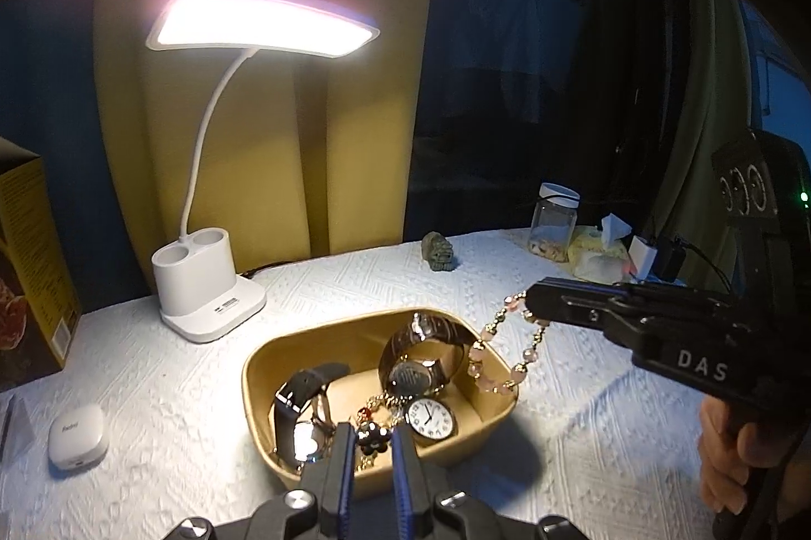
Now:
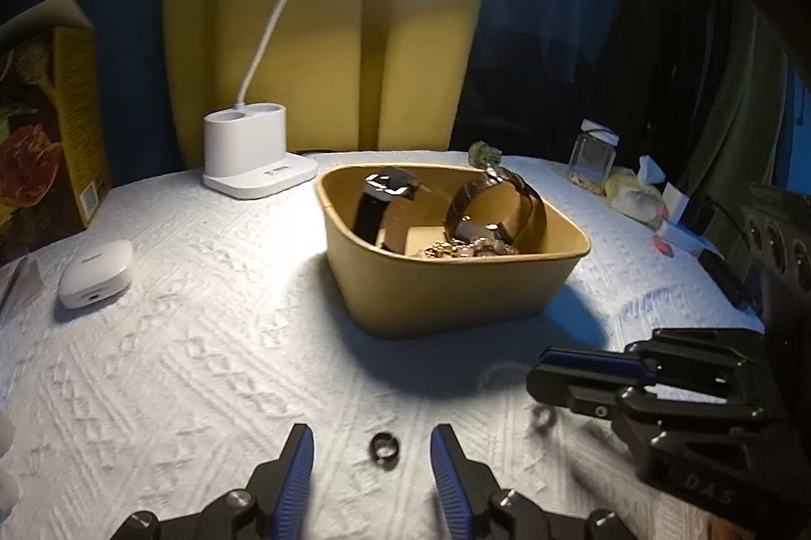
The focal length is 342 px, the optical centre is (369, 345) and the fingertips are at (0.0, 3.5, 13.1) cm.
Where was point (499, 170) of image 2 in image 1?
[425, 322]
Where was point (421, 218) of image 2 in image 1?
[357, 365]
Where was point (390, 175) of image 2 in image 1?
[295, 390]
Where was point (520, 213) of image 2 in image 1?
[453, 356]
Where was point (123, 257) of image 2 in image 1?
[96, 427]
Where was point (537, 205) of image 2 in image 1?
[469, 353]
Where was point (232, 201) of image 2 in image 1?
[187, 345]
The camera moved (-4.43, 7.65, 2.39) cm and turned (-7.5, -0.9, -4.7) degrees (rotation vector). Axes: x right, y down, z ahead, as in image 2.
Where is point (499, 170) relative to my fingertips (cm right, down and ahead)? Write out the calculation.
Same point in image 1: (425, 322)
Lens distortion: too large to triangulate
Estimated depth: about 19.6 cm
Right of the camera: about 8.8 cm
Down from the camera: about -11.8 cm
Offset = (right, down, depth) - fingertips = (8.8, -11.8, 19.6) - (0.0, 3.5, 13.1) = (8.8, -15.3, 6.5) cm
Between the fingers? no
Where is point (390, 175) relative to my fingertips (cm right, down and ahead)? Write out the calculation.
Same point in image 1: (295, 390)
Lens distortion: too large to triangulate
Estimated depth: about 14.6 cm
Right of the camera: about 1.0 cm
Down from the camera: about -8.0 cm
Offset = (right, down, depth) - fingertips = (1.0, -8.0, 14.6) - (0.0, 3.5, 13.1) = (1.0, -11.5, 1.5) cm
Between the fingers? no
